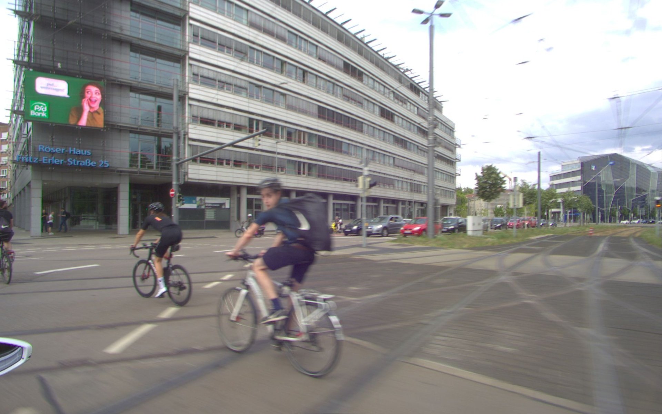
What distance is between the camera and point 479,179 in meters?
29.0

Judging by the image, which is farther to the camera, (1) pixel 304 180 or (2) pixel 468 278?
(1) pixel 304 180

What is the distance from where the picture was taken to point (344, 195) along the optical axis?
4409cm

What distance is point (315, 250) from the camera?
3098 mm

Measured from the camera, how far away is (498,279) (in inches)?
343

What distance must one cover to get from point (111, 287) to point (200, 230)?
24.6m

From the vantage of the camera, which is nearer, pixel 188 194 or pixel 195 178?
pixel 195 178

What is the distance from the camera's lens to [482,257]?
538 inches

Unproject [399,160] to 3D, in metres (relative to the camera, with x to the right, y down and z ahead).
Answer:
(10.74, -8.04, 53.61)

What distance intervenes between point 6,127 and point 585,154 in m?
108

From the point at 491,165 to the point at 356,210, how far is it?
19.9 metres

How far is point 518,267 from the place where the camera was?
430 inches

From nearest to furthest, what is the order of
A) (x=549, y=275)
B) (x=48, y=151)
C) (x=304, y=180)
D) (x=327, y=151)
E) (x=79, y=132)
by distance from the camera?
(x=549, y=275) < (x=48, y=151) < (x=79, y=132) < (x=304, y=180) < (x=327, y=151)

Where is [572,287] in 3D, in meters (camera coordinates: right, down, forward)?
(5.48, 1.62, 7.68)

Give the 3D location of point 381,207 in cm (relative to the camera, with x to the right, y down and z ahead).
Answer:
(749, -80, 5012)

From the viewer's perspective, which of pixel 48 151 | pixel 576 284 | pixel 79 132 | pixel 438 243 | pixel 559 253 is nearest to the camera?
pixel 576 284

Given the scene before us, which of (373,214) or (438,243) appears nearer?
(438,243)

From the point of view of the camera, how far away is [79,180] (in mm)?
25195

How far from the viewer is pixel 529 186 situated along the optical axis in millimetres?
37157

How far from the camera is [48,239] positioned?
72.7 feet

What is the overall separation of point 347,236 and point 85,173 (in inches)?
1146

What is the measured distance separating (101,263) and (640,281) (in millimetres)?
15046

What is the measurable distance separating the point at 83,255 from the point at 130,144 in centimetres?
1717
